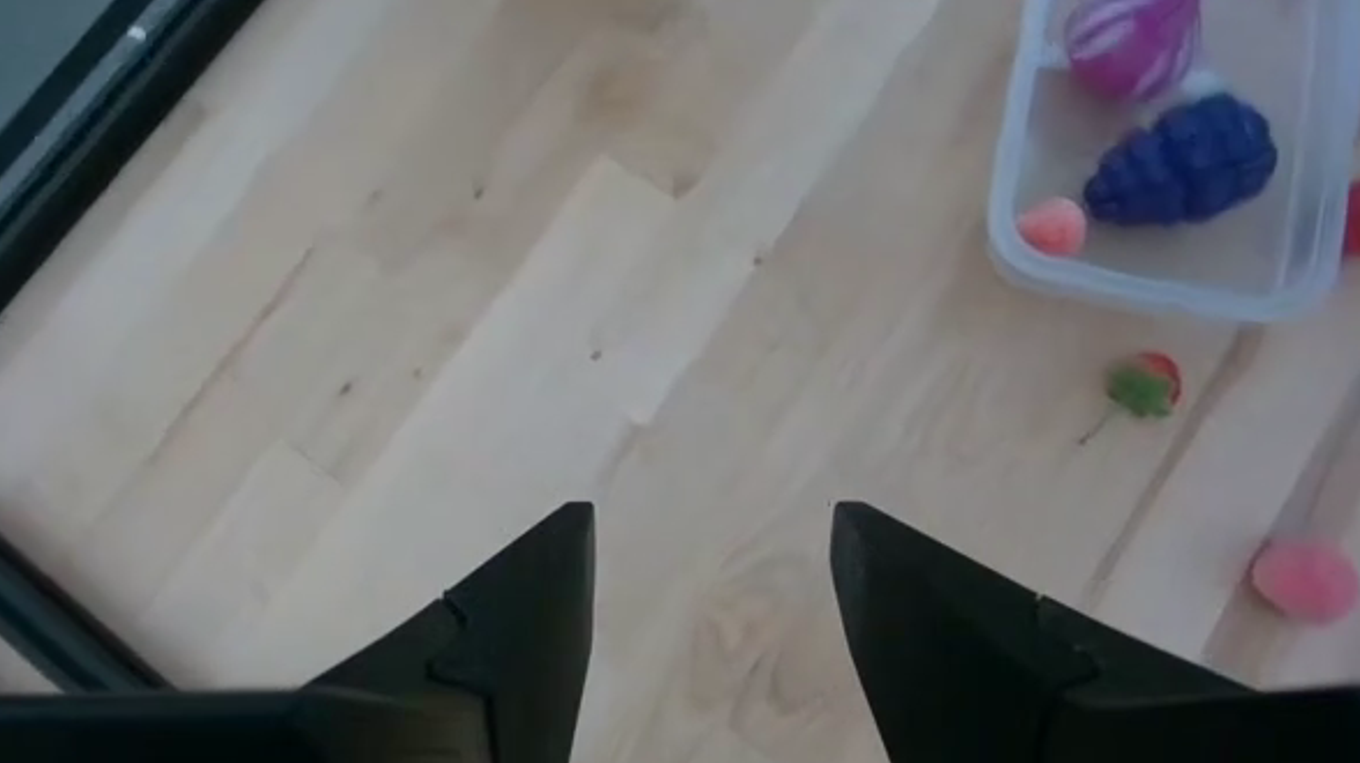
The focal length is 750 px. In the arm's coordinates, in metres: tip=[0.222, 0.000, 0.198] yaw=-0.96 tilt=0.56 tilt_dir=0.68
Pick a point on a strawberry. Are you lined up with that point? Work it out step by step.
Strawberry: at (1141, 382)
Where the gripper would land: (701, 560)
Error right in the picture ~ 0.177 m
Error up in the picture ~ 0.069 m
Picture right, in the arm's axes = (cos(yaw), sin(yaw)) = (cos(-0.96), sin(-0.96)) = (0.574, -0.819)
Picture up, in the arm's axes = (-sin(yaw), cos(yaw)) = (0.819, 0.574)
Move = error right * picture right + error up * picture up = 0.177 * (0.574, -0.819) + 0.069 * (0.819, 0.574) = (0.158, -0.105) m
Goal = tip + move = (0.222, 0.000) + (0.158, -0.105) = (0.380, -0.105) m
Distance to move = sqrt(0.158**2 + (-0.105)**2) = 0.190 m
Lined up (within 0.02 m)? 0.190 >= 0.02, so no
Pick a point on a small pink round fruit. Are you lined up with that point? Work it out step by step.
Small pink round fruit: at (1305, 579)
Where the gripper would land: (701, 560)
Error right in the picture ~ 0.225 m
Error up in the picture ~ -0.008 m
Picture right, in the arm's axes = (cos(yaw), sin(yaw)) = (cos(-0.96), sin(-0.96)) = (0.574, -0.819)
Picture up, in the arm's axes = (-sin(yaw), cos(yaw)) = (0.819, 0.574)
Move = error right * picture right + error up * picture up = 0.225 * (0.574, -0.819) + (-0.008) * (0.819, 0.574) = (0.123, -0.189) m
Goal = tip + move = (0.222, 0.000) + (0.123, -0.189) = (0.345, -0.189) m
Distance to move = sqrt(0.123**2 + (-0.189)**2) = 0.225 m
Lined up (within 0.02 m)? 0.225 >= 0.02, so no
